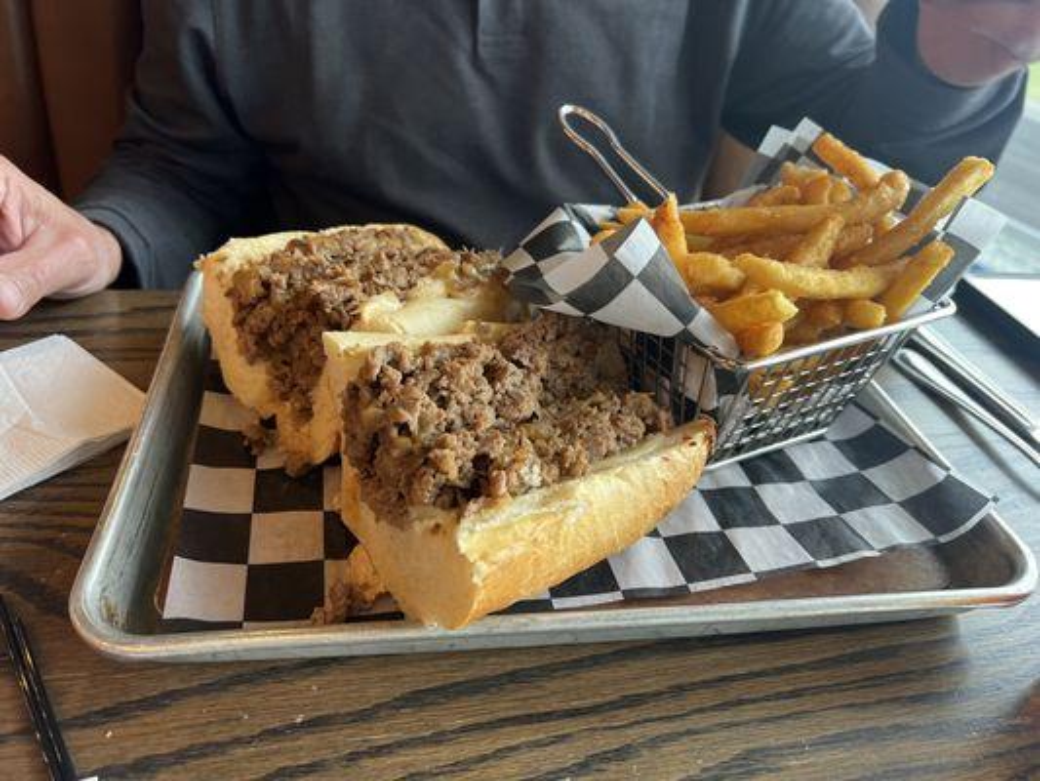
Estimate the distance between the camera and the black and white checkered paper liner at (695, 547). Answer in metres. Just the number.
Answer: 0.392
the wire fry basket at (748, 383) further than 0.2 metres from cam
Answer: yes
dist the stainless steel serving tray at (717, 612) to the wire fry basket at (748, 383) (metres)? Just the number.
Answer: 0.085
